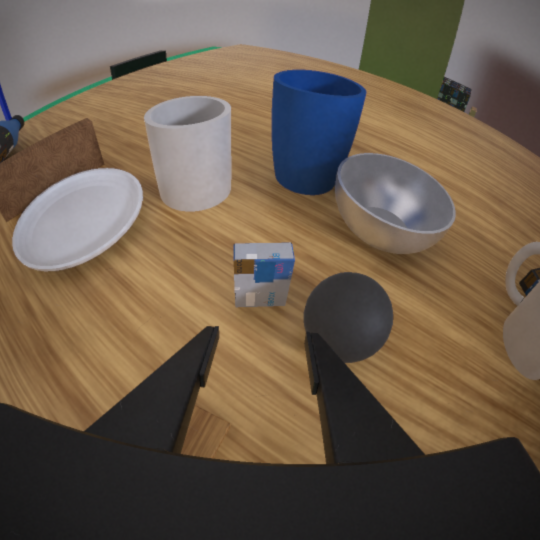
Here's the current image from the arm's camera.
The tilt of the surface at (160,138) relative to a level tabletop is 90 deg.
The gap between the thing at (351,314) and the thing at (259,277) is 0.015 metres.
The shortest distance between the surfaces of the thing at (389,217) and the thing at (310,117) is 0.006 metres.
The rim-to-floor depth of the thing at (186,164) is 0.081 metres.
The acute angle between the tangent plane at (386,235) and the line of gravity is 7 deg.
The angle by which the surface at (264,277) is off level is 90 deg.
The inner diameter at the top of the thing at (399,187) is 0.103 metres.
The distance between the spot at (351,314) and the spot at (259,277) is 0.060 metres.
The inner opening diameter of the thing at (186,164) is 0.063 metres.
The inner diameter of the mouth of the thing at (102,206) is 0.135 metres.
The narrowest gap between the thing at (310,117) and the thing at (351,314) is 0.118 metres.
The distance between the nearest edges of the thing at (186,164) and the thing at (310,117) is 0.038 metres.
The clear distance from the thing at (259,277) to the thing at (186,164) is 0.093 metres.
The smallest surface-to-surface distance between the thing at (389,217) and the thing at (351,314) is 0.045 metres.
